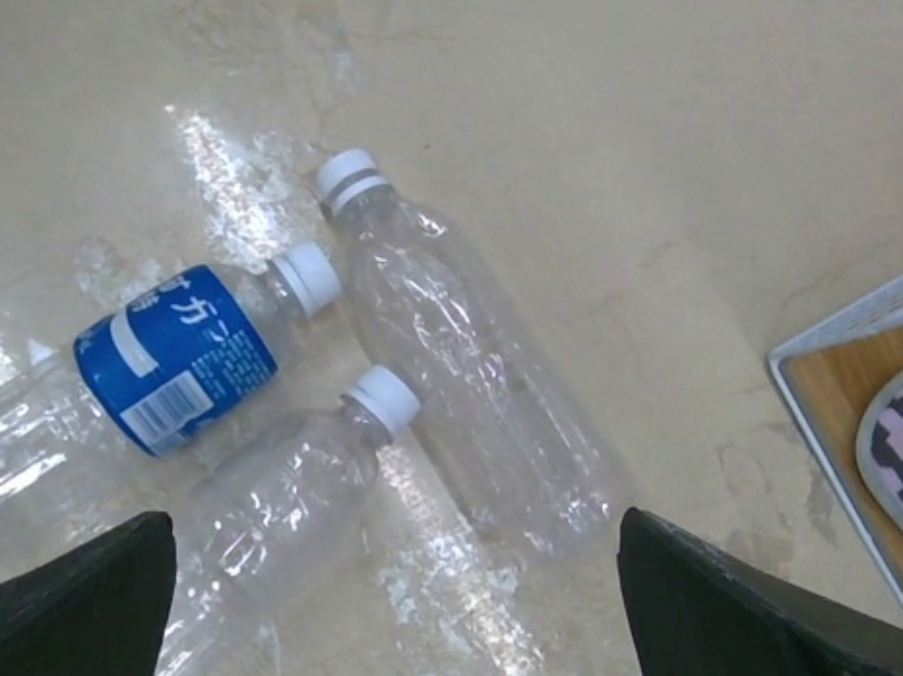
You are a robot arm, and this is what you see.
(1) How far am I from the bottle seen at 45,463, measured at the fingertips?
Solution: Roughly 8.8 in.
